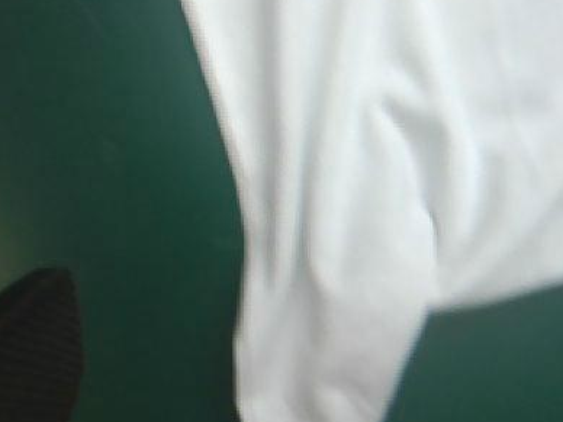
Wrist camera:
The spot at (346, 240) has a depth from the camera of 262 mm.
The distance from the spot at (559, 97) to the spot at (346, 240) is 97 mm.
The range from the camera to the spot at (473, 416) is 270 mm.
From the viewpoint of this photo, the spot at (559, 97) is 262 mm away.
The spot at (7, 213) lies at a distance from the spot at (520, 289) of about 186 mm.
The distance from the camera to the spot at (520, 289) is 266 mm.
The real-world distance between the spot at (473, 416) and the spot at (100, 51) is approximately 190 mm.
